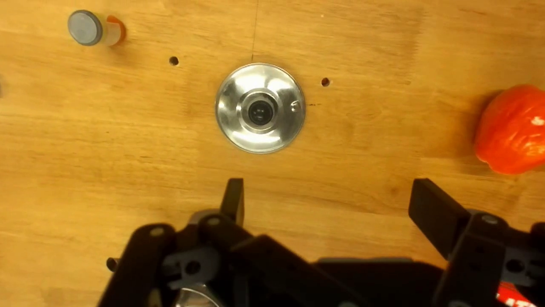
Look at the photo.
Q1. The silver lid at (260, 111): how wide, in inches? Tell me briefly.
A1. Somewhere near 3.6 in.

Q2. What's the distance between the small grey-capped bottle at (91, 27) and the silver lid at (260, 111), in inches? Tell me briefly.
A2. 6.5 in

